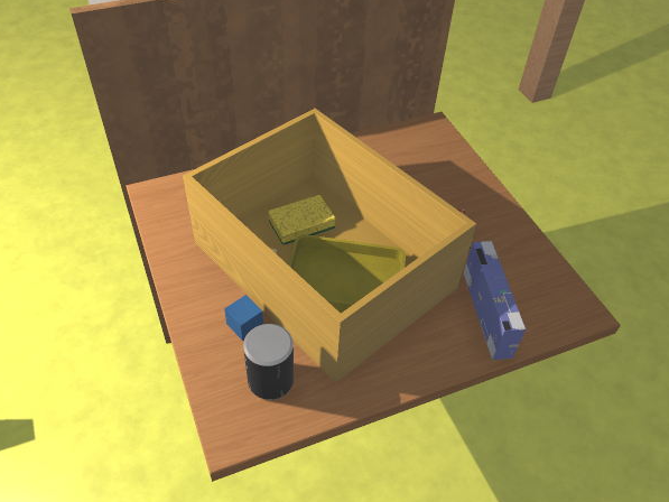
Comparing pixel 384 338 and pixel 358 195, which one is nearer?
pixel 384 338

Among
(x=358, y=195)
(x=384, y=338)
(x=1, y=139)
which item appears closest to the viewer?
(x=384, y=338)

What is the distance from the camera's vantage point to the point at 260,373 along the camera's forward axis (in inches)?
37.51

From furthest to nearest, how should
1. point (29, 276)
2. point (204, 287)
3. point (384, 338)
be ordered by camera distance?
point (29, 276) → point (204, 287) → point (384, 338)

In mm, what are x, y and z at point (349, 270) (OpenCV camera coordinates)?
(27, 36, 1188)

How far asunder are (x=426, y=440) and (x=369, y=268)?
693mm

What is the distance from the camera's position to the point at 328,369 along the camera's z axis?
3.384ft

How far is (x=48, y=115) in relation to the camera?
250.8cm

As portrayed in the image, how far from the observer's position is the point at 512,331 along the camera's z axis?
101.7cm

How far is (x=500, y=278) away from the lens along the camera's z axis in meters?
1.084

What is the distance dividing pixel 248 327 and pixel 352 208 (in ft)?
1.174

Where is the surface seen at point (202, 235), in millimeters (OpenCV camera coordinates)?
(-242, -28, 1177)

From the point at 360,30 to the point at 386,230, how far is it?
16.83 inches

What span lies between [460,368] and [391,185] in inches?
13.39

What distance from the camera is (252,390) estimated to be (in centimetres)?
101.0

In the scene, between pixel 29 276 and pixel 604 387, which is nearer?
pixel 604 387

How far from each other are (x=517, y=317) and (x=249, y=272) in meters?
0.444

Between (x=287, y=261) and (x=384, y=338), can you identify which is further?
(x=287, y=261)

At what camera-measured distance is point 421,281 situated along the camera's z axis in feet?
3.401

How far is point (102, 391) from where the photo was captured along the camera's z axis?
1735 millimetres

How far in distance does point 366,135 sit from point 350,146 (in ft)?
0.915

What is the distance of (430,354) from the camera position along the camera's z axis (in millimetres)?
1082

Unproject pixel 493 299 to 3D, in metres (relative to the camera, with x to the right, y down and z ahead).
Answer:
(0.259, 0.079, 1.054)
